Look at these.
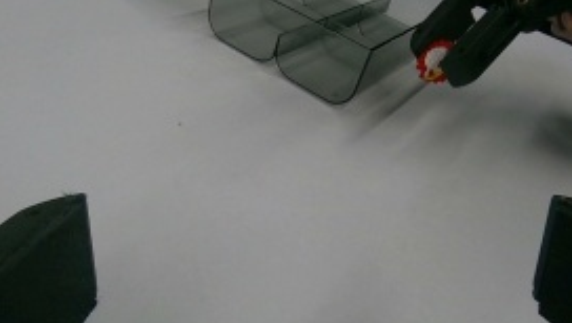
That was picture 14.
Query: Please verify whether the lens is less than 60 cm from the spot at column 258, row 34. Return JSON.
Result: {"answer": true}
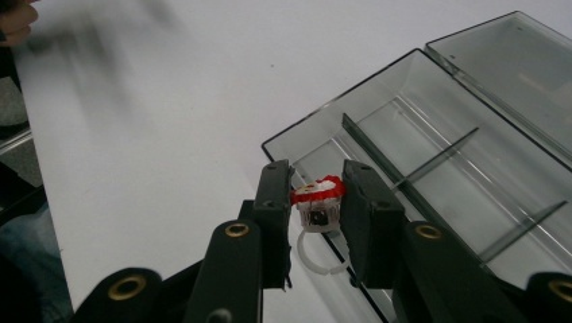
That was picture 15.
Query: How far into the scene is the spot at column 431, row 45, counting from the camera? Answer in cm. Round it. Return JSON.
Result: {"answer_cm": 24}
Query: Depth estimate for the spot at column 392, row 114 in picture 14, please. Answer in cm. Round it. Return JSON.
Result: {"answer_cm": 31}
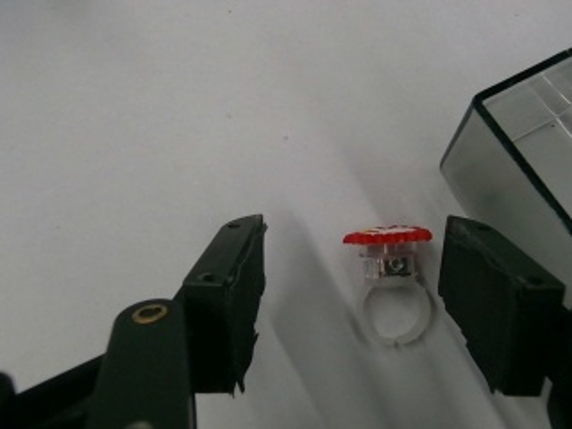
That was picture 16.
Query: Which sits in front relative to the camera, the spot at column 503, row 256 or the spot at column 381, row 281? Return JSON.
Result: {"answer": "spot at column 503, row 256"}
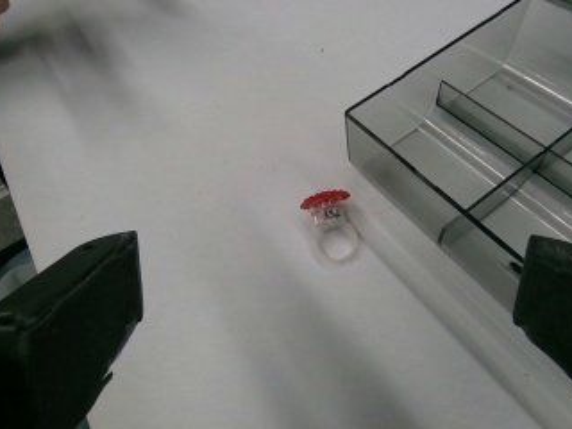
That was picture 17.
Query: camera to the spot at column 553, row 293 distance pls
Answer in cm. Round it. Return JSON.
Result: {"answer_cm": 8}
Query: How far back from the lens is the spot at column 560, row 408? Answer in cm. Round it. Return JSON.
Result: {"answer_cm": 14}
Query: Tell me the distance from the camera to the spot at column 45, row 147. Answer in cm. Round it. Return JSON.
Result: {"answer_cm": 26}
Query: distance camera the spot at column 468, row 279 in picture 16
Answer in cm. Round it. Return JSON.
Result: {"answer_cm": 8}
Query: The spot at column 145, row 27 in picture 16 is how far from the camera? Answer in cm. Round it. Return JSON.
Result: {"answer_cm": 15}
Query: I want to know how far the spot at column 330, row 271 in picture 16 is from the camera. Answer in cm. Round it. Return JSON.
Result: {"answer_cm": 12}
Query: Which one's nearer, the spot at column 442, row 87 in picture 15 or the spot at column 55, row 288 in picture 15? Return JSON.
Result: {"answer": "spot at column 442, row 87 in picture 15"}
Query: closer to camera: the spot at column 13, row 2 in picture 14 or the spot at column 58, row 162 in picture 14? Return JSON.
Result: {"answer": "spot at column 58, row 162 in picture 14"}
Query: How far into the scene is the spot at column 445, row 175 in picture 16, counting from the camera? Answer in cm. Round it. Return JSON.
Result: {"answer_cm": 11}
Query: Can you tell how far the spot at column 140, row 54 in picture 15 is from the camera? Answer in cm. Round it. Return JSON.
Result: {"answer_cm": 29}
